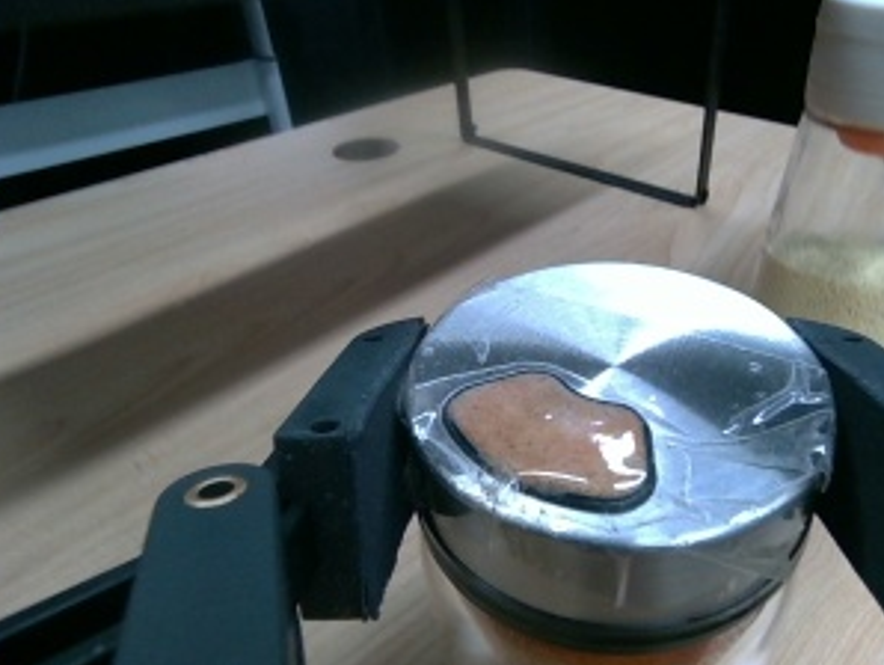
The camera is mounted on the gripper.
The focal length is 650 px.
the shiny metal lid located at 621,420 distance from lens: 7.9 centimeters
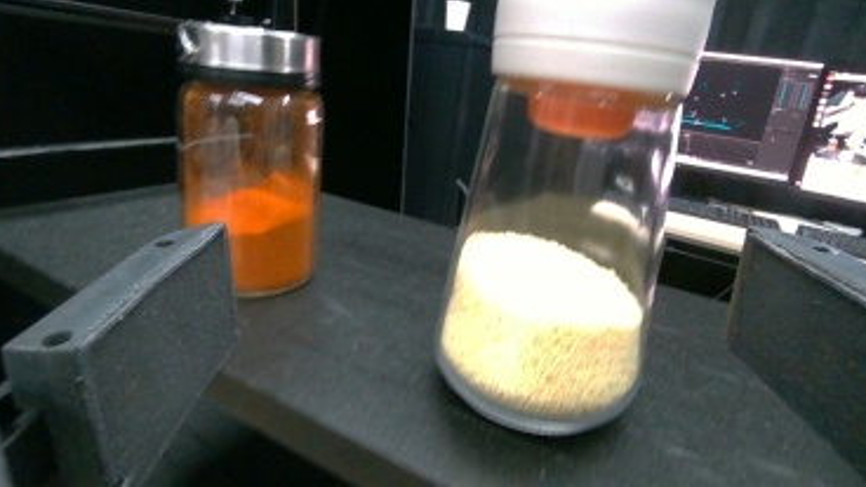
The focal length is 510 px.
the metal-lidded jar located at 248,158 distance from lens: 18.9 centimeters
